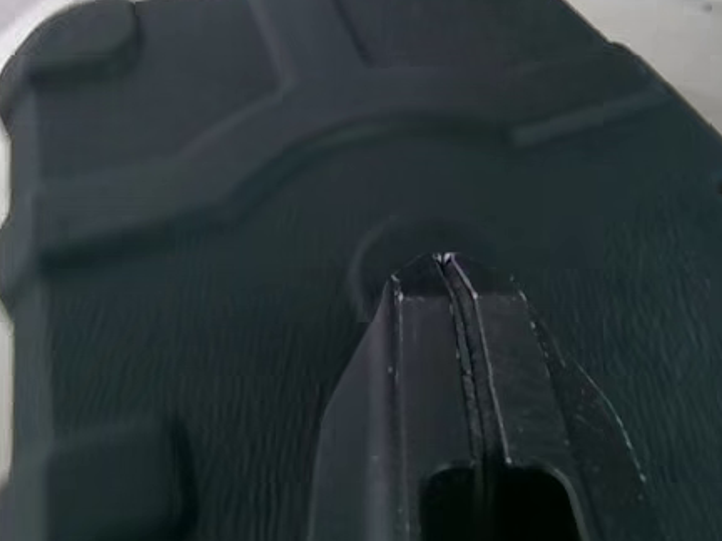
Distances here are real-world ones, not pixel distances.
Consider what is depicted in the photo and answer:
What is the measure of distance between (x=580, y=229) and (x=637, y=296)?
1.6 centimetres

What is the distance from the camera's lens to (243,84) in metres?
0.15

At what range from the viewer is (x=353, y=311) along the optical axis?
0.10m

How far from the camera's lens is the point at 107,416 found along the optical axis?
0.342ft

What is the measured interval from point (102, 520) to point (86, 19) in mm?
132

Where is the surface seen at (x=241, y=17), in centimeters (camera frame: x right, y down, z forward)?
(-3.1, -6.6, 16.9)

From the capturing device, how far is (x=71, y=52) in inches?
6.45

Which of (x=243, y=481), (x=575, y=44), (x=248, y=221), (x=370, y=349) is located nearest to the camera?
(x=370, y=349)

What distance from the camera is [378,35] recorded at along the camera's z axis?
15.4 centimetres

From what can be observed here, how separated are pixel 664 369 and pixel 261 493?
6.3 cm

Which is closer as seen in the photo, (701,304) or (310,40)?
(701,304)

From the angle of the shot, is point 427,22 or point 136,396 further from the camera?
point 427,22

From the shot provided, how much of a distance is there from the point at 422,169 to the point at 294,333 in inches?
1.61

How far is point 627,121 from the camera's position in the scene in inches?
5.17

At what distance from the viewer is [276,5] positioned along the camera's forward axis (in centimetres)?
16.6

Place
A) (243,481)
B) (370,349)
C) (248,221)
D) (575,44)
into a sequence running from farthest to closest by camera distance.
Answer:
(575,44)
(248,221)
(243,481)
(370,349)

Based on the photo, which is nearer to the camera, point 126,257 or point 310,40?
point 126,257

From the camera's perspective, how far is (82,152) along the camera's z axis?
145 millimetres

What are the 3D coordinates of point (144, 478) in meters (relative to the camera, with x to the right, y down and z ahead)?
(-0.031, 0.030, 0.098)

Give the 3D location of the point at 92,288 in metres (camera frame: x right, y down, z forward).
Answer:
(-0.048, 0.003, 0.119)

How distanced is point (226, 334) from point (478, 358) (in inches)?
1.99

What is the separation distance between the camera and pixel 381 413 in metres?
0.06

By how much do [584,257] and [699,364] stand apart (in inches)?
0.98
